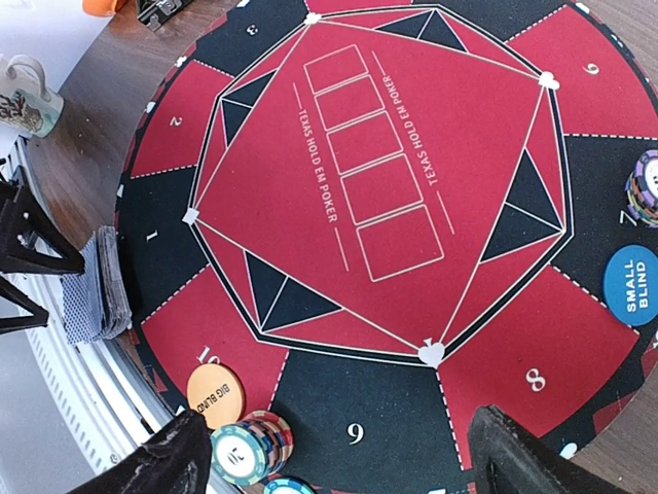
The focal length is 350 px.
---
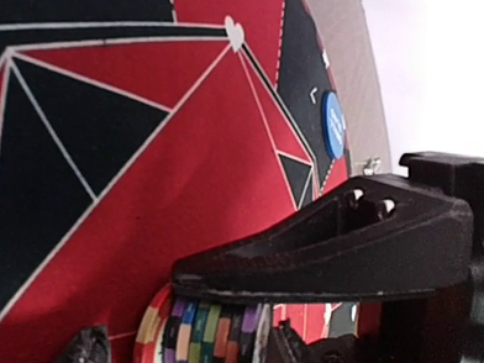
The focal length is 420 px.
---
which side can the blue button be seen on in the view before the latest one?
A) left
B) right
B) right
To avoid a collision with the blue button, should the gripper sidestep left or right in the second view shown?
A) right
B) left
B) left
